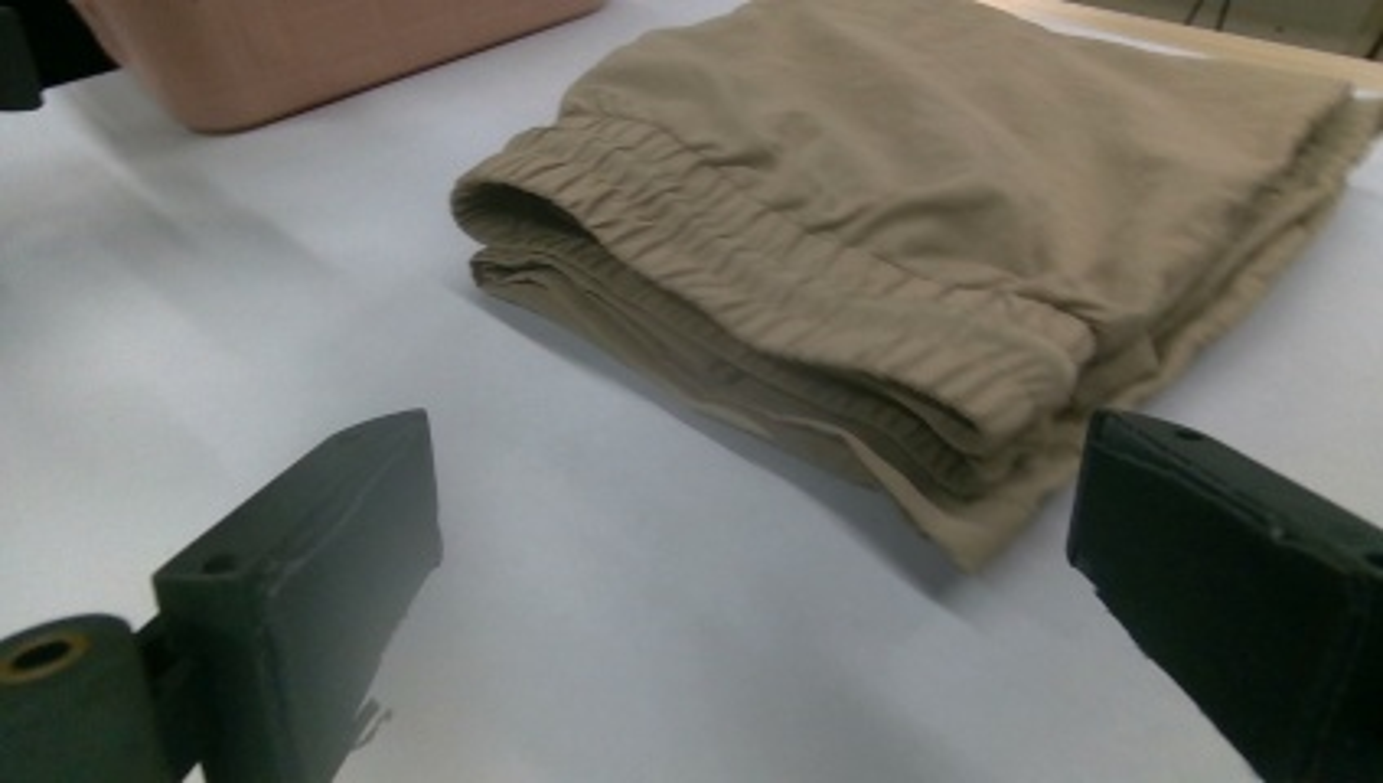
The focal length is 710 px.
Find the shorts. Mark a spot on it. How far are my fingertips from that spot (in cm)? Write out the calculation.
Where the fingertips would meet: at (745, 445), depth ≈ 11.2 cm
Shorts: at (960, 230), depth ≈ 19.3 cm
Ahead = object depth - fingertip depth = 19.3 - 11.2 = 8.1 cm
Right of the fingertips ≈ 6.5 cm
Down from the fingertips ≈ -5.3 cm
Distance = sqrt(ahead^2 + right^2 + down^2) = sqrt(8.1^2 + 6.5^2 + (-5.3)^2) = 11.7 cm
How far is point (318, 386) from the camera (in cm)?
20.8
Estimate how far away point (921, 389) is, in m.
0.151
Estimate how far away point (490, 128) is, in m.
0.318
